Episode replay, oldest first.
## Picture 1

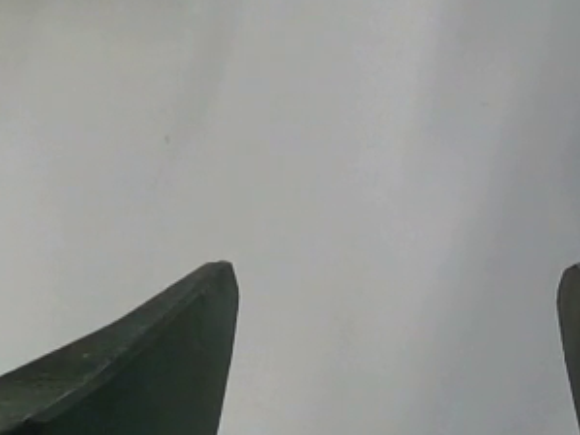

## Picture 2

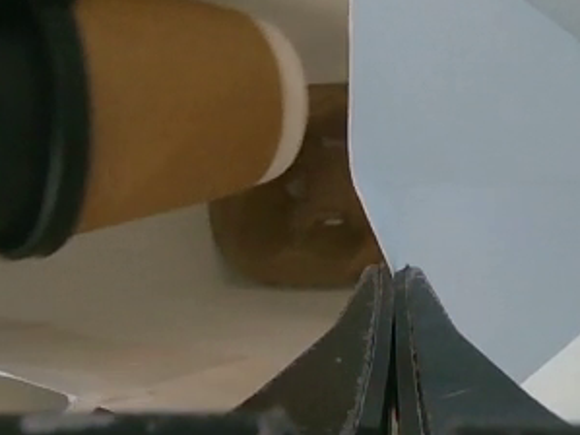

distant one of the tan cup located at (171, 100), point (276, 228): Point (276, 228)
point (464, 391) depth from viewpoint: 8.6 cm
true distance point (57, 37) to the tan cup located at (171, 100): 3.5 cm
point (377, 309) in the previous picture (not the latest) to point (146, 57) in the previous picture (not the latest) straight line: 16.5 cm
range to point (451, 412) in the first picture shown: 31.3 cm
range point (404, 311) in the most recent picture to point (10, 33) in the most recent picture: 13.7 cm
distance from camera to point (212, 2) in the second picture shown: 24.6 cm
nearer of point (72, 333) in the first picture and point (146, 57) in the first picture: Point (146, 57) in the first picture
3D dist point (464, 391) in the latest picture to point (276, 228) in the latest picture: 30.2 cm
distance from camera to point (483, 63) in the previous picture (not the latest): 28.1 cm
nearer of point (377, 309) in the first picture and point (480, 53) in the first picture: Point (480, 53) in the first picture
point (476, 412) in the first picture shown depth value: 30.7 cm
